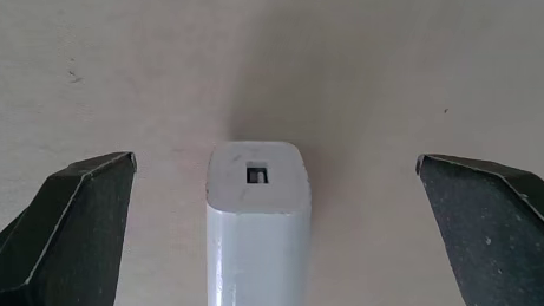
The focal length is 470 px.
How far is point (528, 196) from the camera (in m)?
0.07
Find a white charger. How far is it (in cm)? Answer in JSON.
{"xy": [257, 247], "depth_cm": 10.2}
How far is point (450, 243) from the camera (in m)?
0.09
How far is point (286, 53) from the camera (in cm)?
11.9
